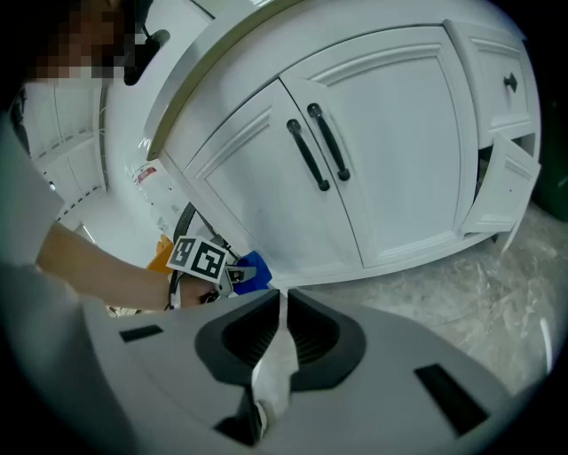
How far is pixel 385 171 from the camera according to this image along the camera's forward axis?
18.1cm

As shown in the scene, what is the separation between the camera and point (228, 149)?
0.22 m

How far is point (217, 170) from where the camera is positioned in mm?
254

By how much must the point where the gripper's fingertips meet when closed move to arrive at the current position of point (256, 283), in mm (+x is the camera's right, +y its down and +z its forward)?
(-64, 99, 222)

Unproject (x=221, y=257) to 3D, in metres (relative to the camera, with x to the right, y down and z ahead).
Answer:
(-0.116, 0.060, 0.230)

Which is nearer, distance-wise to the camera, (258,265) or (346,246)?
(346,246)

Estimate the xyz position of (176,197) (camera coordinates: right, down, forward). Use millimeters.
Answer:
(-901, -224, 930)

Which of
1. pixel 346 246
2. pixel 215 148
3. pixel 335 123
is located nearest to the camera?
pixel 335 123

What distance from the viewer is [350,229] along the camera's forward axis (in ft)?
0.87

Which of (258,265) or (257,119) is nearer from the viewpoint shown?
(257,119)

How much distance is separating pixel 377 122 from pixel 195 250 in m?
0.34

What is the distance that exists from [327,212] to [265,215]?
0.13 meters

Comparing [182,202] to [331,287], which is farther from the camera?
[182,202]

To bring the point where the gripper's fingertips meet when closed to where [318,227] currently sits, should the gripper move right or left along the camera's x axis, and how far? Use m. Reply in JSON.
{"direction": "right", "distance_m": 0.081}

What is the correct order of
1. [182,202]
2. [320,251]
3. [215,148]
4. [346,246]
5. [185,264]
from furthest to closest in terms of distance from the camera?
1. [182,202]
2. [320,251]
3. [346,246]
4. [215,148]
5. [185,264]

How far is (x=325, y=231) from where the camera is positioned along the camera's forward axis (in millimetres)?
287

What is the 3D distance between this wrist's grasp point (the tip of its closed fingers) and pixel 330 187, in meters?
0.19

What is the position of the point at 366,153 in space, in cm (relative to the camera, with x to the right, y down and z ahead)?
(12.7, -11.0, 17.4)

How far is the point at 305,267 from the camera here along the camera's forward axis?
1.277ft

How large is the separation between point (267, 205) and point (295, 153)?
0.406 ft

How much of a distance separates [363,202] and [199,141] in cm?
34.0

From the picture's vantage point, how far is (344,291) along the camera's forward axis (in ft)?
1.65

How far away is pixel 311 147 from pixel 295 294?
200mm

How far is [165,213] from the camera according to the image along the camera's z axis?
0.84 meters

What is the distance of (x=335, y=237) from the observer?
289 millimetres

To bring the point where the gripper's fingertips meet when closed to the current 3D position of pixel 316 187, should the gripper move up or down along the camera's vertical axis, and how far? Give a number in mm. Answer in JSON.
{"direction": "up", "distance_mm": 118}
